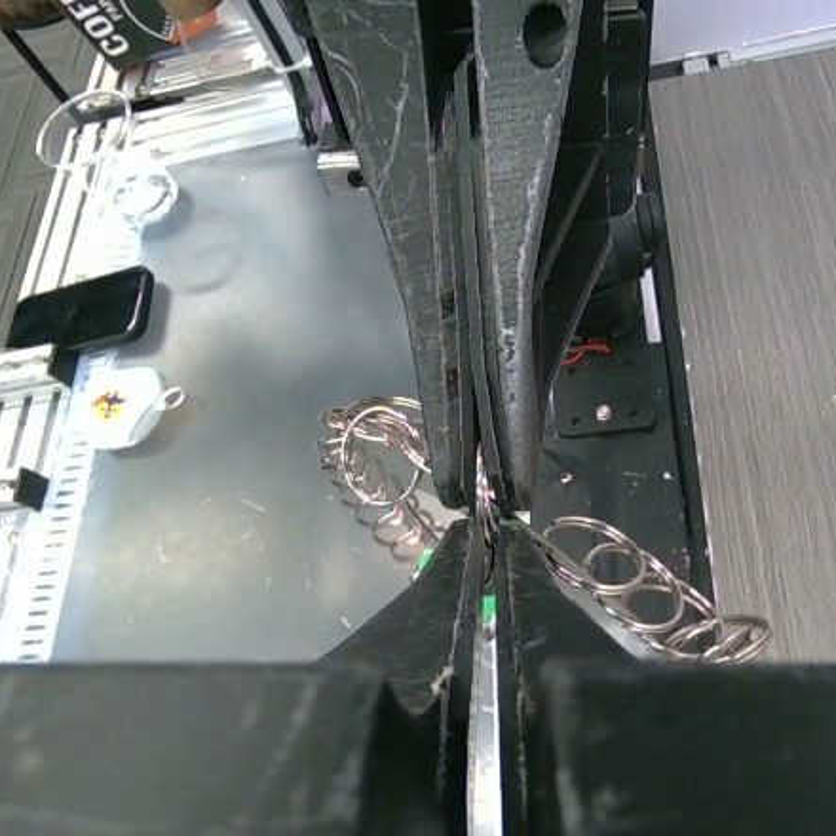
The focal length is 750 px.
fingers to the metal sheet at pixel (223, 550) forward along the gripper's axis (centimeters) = 21
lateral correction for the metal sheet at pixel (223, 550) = left
